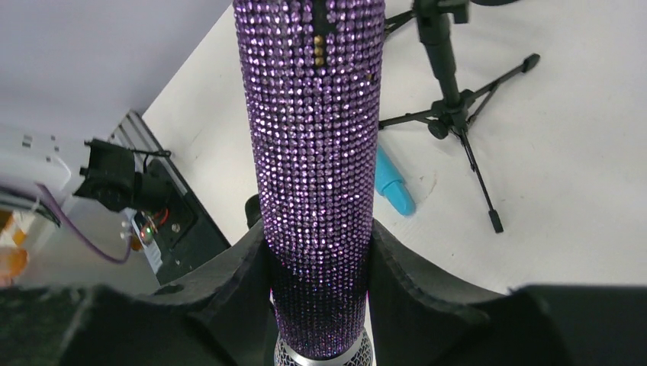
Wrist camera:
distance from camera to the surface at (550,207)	0.306 m.
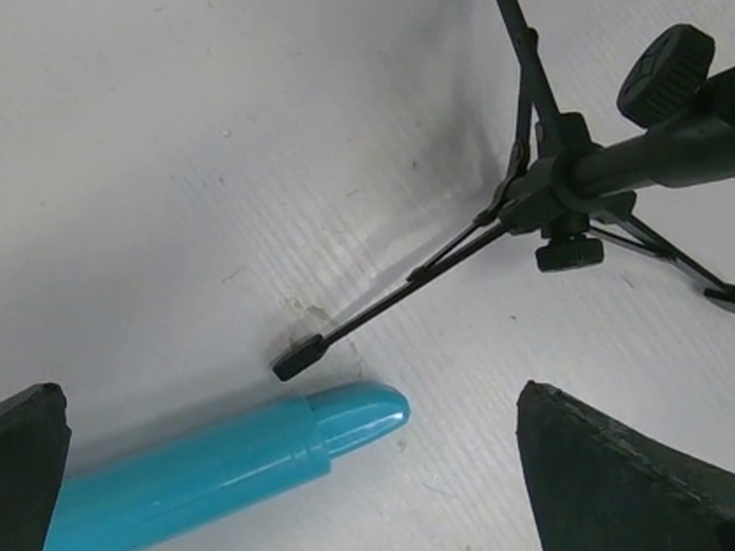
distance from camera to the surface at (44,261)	0.279 m.
